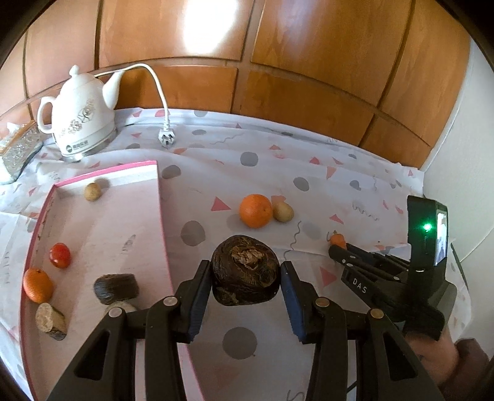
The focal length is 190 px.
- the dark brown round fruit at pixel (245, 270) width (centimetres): 4
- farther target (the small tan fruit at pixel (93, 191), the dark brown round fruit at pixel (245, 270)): small tan fruit
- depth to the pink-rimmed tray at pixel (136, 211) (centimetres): 21
